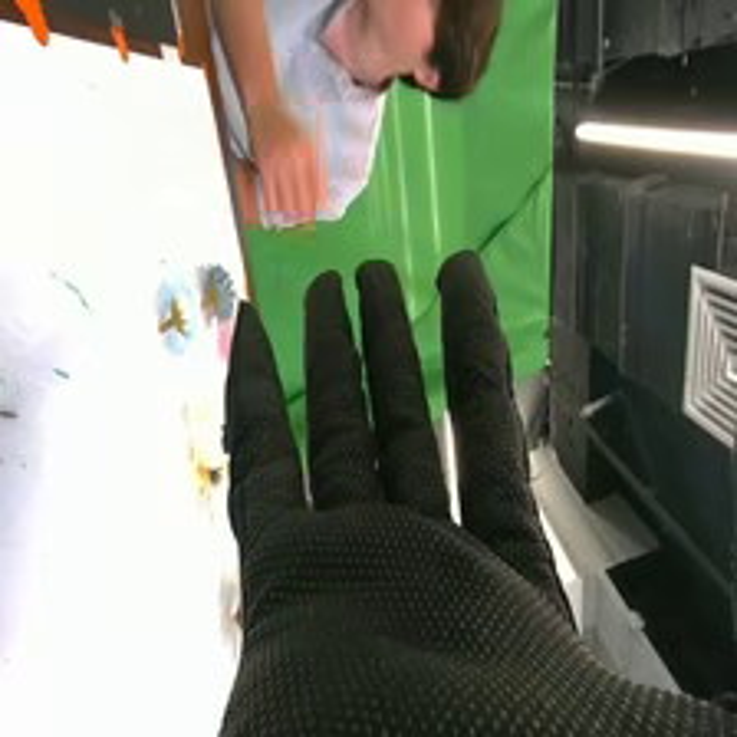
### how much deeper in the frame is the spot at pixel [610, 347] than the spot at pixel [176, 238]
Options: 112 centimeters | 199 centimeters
199 centimeters

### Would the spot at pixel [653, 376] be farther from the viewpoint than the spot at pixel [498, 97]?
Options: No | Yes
Yes

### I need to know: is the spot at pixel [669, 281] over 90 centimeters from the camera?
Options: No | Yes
Yes

